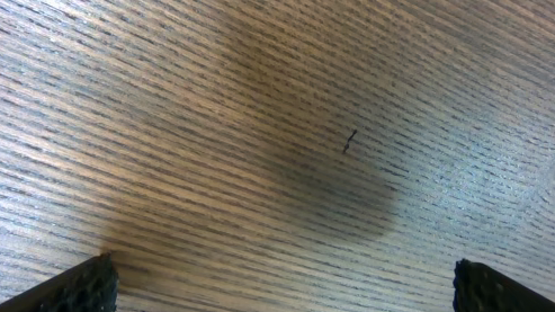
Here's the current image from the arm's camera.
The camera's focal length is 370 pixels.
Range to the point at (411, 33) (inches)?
Close to 3.6 in.
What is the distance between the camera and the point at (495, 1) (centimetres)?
The depth is 9.2 cm.
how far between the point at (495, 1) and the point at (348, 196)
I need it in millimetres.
Estimated: 65 mm.
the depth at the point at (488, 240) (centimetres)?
Approximately 11.9 cm.
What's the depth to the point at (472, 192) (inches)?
Estimated at 4.4 in.
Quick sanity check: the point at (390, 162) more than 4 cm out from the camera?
yes
